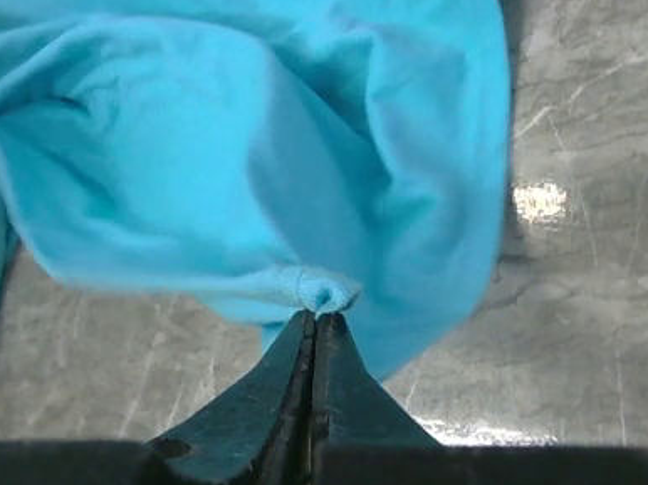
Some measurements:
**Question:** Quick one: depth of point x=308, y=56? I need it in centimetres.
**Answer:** From the lens, point x=308, y=56 is about 31.0cm away.

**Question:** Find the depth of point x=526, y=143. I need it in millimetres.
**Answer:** Relative to the camera, point x=526, y=143 sits at a depth of 273mm.

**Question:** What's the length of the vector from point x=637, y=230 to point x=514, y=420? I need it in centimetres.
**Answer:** The real-world distance between point x=637, y=230 and point x=514, y=420 is approximately 9.0cm.

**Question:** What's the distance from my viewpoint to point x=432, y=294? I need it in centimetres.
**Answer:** The depth of point x=432, y=294 is 27.6cm.

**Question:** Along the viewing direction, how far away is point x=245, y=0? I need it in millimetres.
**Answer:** Point x=245, y=0 appears at a camera distance of 345mm.

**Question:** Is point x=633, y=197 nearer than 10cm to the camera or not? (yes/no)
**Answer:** no

